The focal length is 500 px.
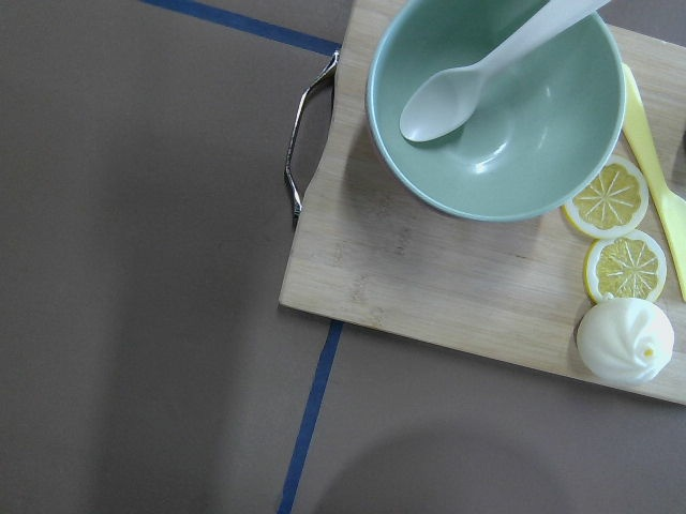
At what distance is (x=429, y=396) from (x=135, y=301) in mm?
215

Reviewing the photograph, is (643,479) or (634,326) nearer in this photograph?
(634,326)

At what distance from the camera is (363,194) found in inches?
13.20

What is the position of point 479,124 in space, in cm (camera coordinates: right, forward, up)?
(8.6, 31.7, 8.4)

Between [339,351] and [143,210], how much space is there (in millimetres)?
166

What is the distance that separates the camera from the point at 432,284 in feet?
1.119

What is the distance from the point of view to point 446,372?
350 millimetres

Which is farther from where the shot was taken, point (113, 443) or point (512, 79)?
point (113, 443)

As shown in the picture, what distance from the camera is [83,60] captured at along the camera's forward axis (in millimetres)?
333

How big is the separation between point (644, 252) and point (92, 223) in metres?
0.382

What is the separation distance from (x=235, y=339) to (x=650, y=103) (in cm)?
33.2

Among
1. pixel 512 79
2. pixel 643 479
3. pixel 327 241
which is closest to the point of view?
pixel 512 79

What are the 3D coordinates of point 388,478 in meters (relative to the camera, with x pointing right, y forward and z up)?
(0.031, 0.352, -0.158)

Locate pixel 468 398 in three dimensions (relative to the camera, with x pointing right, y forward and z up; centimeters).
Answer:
(8.8, 35.1, -10.2)

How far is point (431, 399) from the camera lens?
0.350 m

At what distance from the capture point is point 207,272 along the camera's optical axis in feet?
1.121

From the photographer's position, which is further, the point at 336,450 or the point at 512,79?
the point at 336,450

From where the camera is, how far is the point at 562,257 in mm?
345

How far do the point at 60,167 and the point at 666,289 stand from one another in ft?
1.406

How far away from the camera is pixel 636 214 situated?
1.129 ft

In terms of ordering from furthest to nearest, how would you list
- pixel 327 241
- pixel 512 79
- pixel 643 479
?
1. pixel 643 479
2. pixel 327 241
3. pixel 512 79

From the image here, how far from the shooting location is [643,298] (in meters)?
0.346

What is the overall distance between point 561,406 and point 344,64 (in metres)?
0.282
